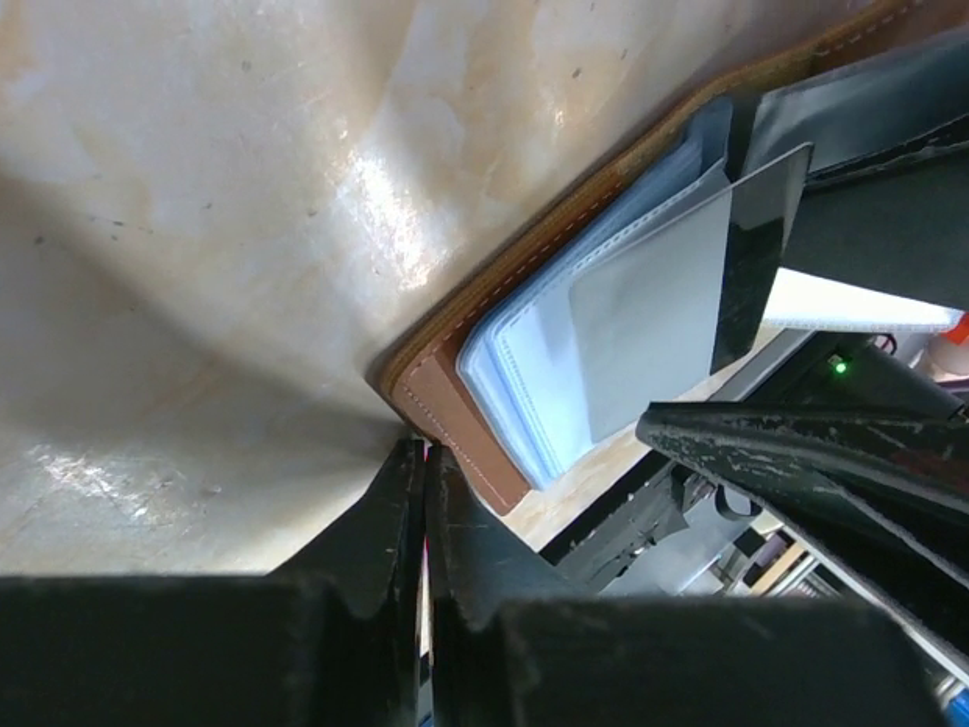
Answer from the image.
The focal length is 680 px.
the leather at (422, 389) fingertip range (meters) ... 0.025
